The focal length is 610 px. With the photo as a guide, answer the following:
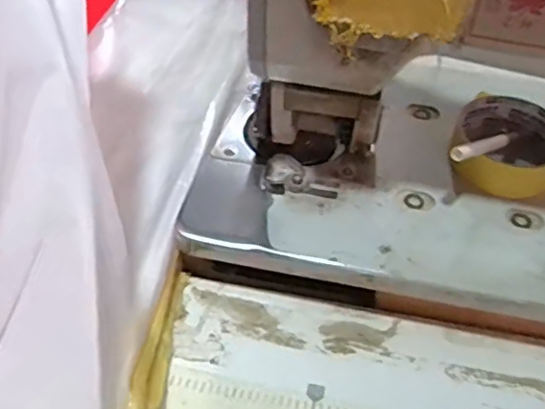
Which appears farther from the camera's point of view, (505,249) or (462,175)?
(462,175)

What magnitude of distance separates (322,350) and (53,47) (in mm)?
248

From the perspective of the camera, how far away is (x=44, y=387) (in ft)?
0.932

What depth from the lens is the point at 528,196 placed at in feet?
1.420

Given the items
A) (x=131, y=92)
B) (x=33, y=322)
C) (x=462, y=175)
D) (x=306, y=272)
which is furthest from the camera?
(x=131, y=92)

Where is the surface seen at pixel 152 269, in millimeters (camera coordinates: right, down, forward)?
(-79, 42, 403)

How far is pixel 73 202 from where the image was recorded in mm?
294

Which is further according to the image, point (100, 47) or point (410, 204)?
point (100, 47)

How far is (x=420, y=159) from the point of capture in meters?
0.459

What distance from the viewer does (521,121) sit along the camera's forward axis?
469 millimetres

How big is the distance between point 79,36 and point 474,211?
0.922 ft

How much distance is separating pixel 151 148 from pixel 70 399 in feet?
0.776

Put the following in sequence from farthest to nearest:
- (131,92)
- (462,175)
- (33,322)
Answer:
(131,92) → (462,175) → (33,322)

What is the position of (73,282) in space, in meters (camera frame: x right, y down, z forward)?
(-0.095, 0.037, 0.295)

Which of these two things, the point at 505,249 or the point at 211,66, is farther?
the point at 211,66

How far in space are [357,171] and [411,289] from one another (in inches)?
3.99

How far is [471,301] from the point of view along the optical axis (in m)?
0.380

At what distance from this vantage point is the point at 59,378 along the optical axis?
28.7 centimetres

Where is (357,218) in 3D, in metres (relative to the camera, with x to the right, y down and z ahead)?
(0.058, 0.010, 0.417)

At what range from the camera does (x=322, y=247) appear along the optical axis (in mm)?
398

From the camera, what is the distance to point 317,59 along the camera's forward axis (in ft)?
1.165

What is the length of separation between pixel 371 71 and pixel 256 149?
0.432 ft

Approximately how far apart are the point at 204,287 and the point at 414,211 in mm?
158
